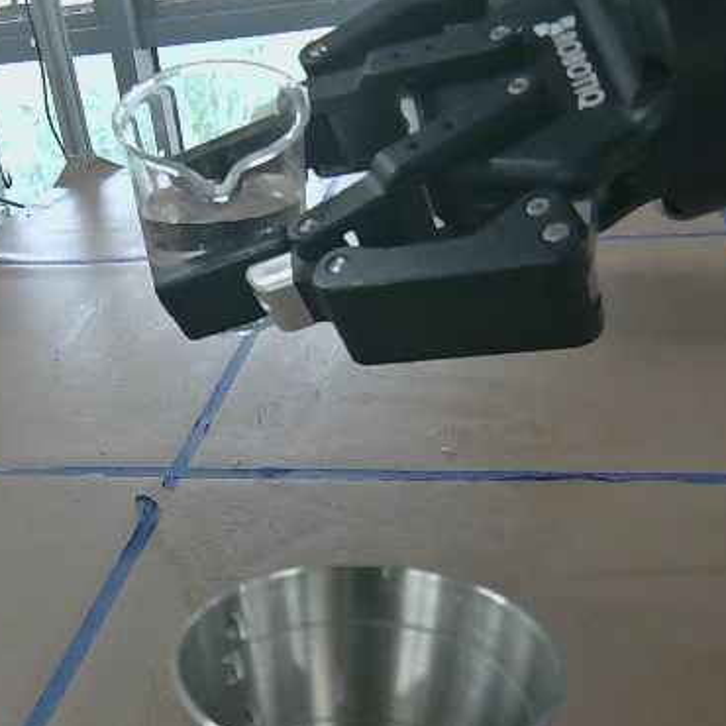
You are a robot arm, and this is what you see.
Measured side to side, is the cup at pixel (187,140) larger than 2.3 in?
No
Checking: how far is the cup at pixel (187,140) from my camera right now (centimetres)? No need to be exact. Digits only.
22
